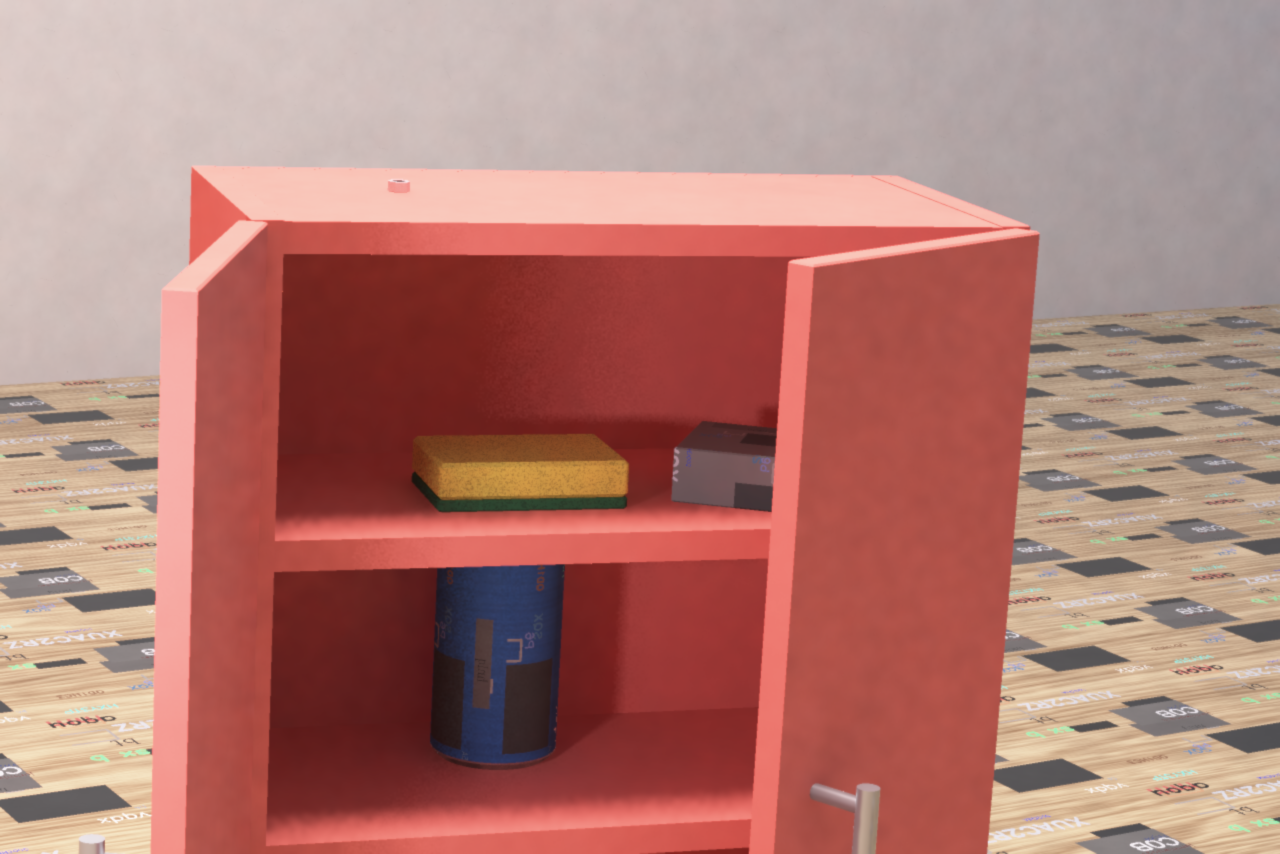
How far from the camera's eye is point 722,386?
5.295 ft

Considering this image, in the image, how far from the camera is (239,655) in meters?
1.333

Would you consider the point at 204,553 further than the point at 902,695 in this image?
No

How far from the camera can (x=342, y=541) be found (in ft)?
4.551

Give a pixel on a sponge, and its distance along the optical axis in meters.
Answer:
(519,472), 1.453 meters

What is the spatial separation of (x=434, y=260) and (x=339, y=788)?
27.8 centimetres

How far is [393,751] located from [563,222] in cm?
32.7

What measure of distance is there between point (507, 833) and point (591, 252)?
288 mm

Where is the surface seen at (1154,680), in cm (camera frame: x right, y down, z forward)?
(49.4, 24.3, 284.9)

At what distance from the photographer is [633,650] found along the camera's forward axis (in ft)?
5.357

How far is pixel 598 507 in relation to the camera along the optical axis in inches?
57.82

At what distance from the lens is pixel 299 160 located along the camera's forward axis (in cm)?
402.6

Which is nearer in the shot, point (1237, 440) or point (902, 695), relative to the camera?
point (902, 695)

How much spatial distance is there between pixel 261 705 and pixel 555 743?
0.710ft

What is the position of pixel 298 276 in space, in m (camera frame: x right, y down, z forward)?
(-0.176, -0.078, 1.530)

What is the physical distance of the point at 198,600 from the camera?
3.967 ft

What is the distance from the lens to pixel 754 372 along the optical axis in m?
1.618

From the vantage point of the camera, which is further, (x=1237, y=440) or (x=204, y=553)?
(x=1237, y=440)
